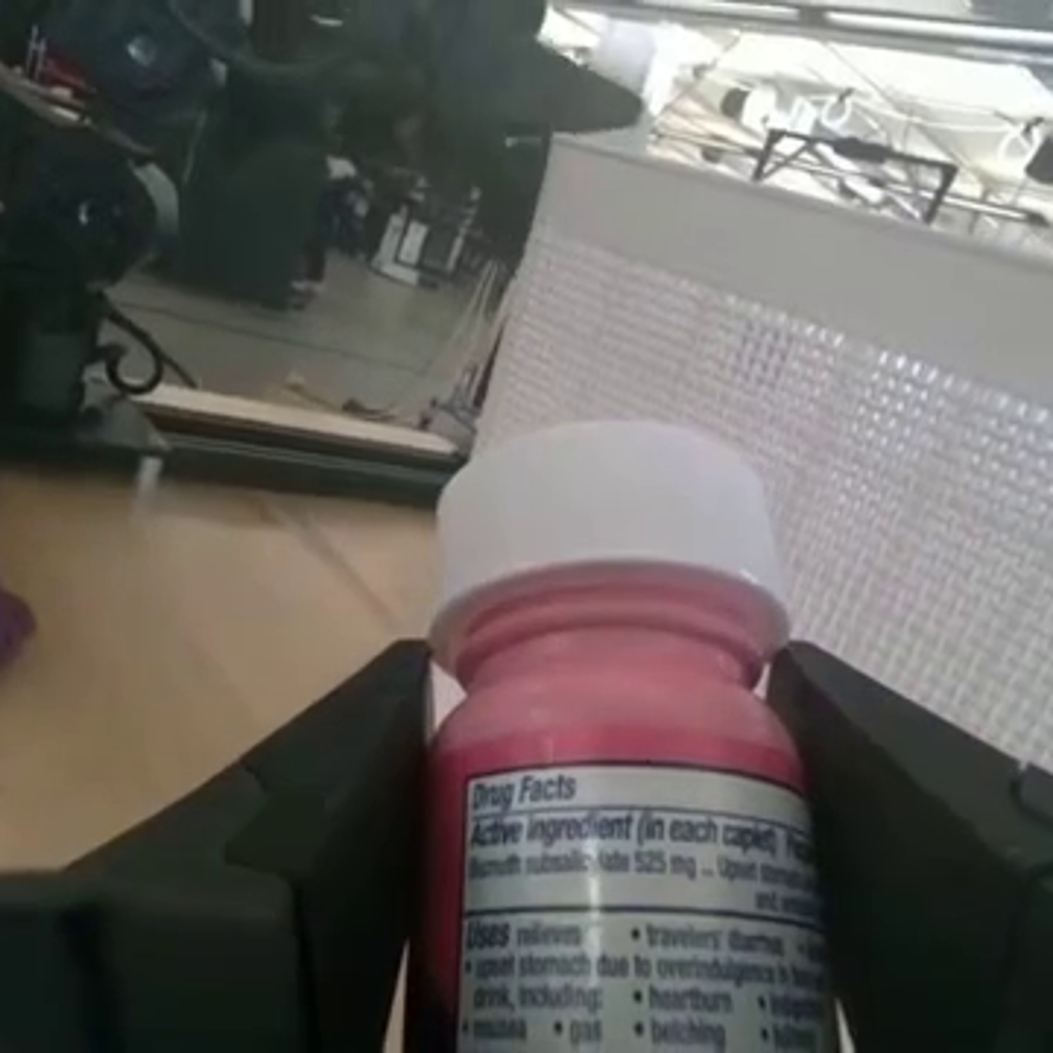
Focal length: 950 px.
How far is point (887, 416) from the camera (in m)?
0.202
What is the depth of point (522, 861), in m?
0.081
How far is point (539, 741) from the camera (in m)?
0.084
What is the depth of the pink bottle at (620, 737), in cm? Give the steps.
Physical span ≈ 3.3 cm
Endpoints: (431, 737), (791, 737)
Span in the image = 791 - 431 = 360 px
Depth = focal length · physical span / span in the image = 950 · 3.3 / 360 = 8.7 cm
